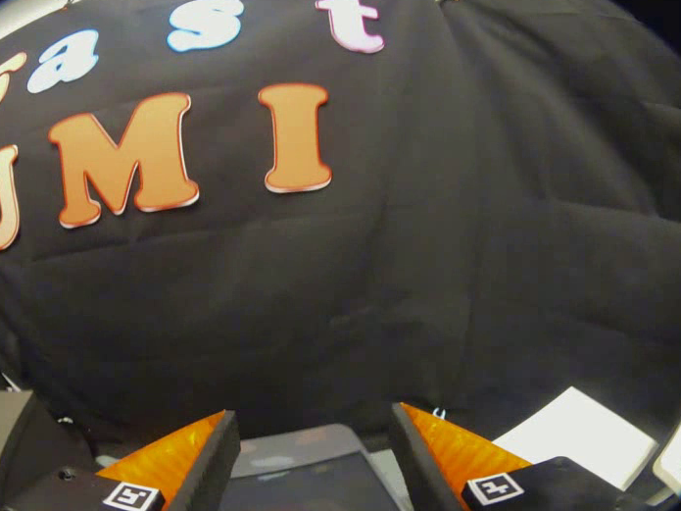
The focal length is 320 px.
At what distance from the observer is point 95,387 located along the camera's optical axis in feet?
2.400

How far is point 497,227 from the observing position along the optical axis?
1.022m

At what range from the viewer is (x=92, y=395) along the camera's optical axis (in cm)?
73.5

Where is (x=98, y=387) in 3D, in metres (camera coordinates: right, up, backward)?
(-0.812, -0.498, -0.736)

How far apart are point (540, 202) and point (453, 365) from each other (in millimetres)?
785

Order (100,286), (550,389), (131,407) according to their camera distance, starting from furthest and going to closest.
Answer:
(550,389)
(131,407)
(100,286)

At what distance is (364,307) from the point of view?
991 millimetres

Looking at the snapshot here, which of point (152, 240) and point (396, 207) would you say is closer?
point (152, 240)

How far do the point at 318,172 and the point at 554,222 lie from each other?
0.810 metres

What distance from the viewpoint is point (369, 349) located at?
1.045 metres

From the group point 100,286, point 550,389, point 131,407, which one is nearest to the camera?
point 100,286

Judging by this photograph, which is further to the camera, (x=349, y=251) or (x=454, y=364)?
(x=454, y=364)

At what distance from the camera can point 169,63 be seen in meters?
0.569

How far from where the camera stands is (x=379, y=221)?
928mm

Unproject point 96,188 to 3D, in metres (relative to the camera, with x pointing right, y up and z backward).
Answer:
(-0.594, 0.209, -0.593)

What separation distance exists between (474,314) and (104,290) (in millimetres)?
1234

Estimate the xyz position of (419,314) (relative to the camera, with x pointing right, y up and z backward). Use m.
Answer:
(0.281, -0.231, -1.066)

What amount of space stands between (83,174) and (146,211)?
219 mm

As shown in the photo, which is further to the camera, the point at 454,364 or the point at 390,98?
the point at 454,364

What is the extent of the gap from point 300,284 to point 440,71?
0.962m

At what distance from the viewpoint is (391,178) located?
0.904m

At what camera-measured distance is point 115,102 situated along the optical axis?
0.541m

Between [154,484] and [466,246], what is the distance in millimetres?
1132
